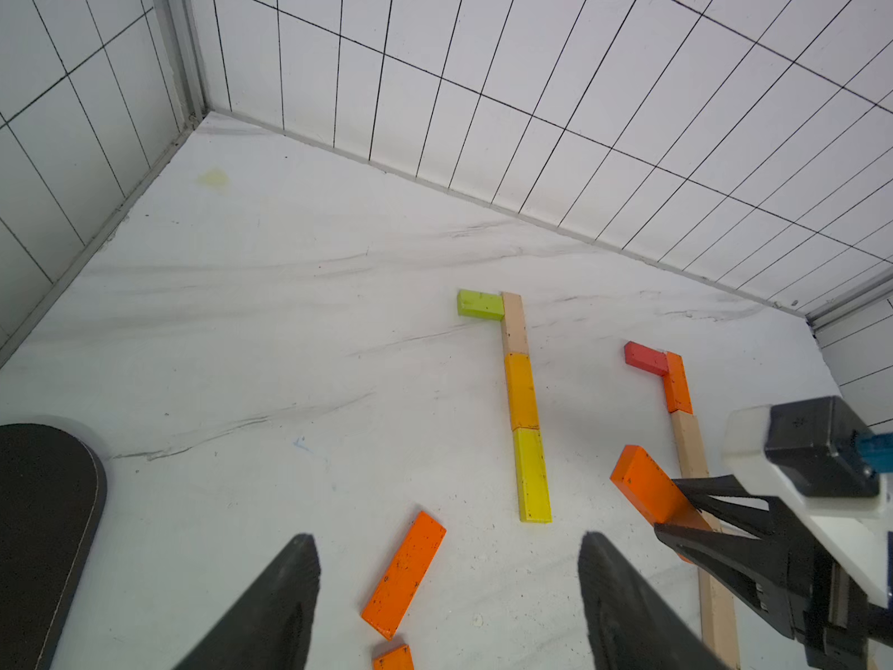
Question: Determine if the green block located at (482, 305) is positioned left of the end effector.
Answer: No.

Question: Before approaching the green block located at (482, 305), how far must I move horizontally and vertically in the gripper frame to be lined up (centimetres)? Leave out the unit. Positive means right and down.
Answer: 5.6, 9.7

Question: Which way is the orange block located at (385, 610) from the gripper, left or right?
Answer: left

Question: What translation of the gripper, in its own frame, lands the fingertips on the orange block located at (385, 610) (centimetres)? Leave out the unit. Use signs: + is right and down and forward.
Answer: -4.4, 23.2, 11.5

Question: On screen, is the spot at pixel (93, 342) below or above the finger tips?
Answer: Above.

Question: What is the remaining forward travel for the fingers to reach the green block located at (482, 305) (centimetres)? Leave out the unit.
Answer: 38.4

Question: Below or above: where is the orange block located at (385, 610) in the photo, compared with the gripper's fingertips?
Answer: Below.

